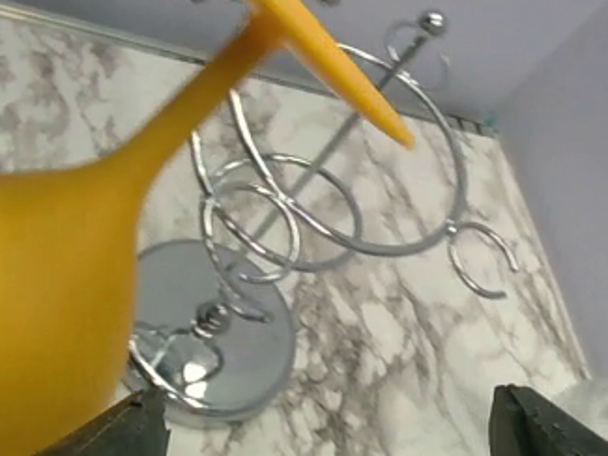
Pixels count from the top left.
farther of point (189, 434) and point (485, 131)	Point (485, 131)
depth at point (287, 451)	53.6 cm
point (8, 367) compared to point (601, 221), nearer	Point (8, 367)
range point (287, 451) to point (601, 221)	45.2 cm
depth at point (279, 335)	56.5 cm
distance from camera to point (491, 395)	67.0 cm
